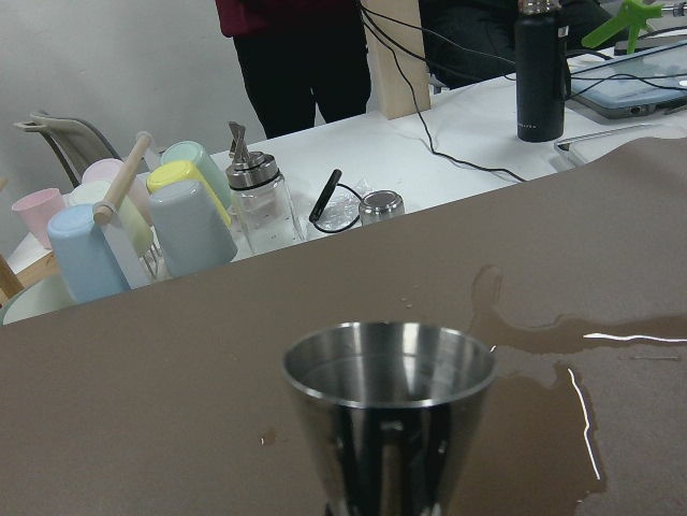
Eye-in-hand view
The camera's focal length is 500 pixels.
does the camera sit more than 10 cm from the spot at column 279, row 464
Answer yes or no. Yes.
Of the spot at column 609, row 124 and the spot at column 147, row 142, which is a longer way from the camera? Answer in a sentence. I think the spot at column 609, row 124.
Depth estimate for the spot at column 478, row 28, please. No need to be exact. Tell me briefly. Depth: 122 cm.
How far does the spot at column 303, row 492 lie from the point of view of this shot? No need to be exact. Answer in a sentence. I'd say 25 cm.
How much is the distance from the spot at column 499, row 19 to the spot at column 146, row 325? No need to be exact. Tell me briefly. Around 123 cm, point to point.
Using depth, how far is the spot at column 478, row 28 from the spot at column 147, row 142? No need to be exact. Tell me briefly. 93 cm
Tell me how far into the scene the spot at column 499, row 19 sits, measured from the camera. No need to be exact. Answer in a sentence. It's roughly 128 cm from the lens.
